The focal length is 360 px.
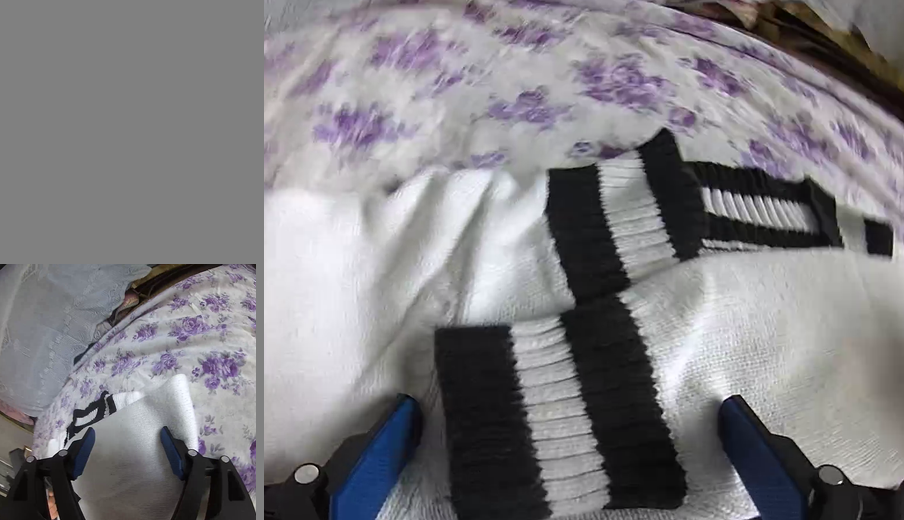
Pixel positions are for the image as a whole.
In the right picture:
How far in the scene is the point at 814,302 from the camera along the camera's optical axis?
0.414 ft

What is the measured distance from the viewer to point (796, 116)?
0.834ft

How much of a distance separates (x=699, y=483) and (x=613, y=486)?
27mm

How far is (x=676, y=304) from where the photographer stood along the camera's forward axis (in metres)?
0.11

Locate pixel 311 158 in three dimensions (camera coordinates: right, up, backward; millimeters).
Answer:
(-133, 56, -133)

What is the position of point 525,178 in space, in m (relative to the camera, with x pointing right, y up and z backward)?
(-0.026, 0.036, -0.153)

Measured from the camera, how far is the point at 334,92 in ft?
0.54

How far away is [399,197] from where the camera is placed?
130 mm

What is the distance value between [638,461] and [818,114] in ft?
1.09

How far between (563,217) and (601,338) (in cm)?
5.8

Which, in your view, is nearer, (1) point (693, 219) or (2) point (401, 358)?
(2) point (401, 358)

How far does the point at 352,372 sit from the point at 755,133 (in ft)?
0.92

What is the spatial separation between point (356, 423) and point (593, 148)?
0.17 meters

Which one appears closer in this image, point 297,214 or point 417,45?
point 297,214

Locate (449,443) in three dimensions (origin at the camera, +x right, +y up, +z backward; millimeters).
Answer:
(-34, -46, -77)

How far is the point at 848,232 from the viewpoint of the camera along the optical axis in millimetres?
182

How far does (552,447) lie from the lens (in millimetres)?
81

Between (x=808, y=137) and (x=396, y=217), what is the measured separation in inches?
12.24

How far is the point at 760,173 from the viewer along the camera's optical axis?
0.641ft

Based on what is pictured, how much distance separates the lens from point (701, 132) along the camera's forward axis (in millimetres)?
221

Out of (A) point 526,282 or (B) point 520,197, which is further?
(B) point 520,197

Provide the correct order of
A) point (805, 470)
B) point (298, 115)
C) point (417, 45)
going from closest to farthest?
point (805, 470)
point (298, 115)
point (417, 45)

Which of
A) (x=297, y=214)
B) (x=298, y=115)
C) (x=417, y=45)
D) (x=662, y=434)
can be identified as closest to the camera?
(x=662, y=434)
